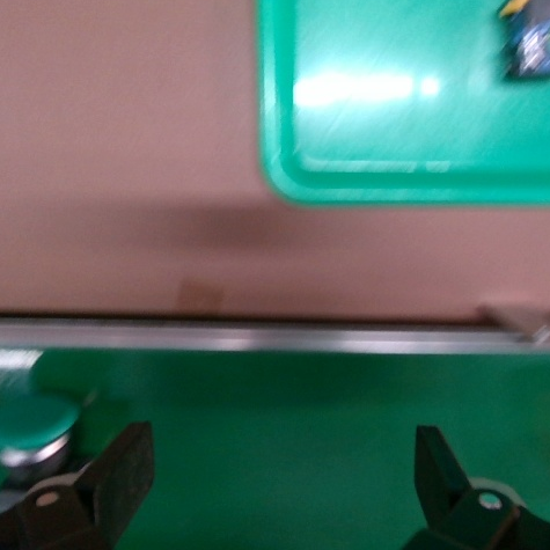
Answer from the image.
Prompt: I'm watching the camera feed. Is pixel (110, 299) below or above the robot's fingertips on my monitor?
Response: above

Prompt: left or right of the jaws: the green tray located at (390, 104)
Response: right

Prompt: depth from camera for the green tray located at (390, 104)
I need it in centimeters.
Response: 27.2

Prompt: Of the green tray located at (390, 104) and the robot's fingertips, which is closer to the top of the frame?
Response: the green tray located at (390, 104)

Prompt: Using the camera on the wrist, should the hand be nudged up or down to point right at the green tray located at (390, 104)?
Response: up

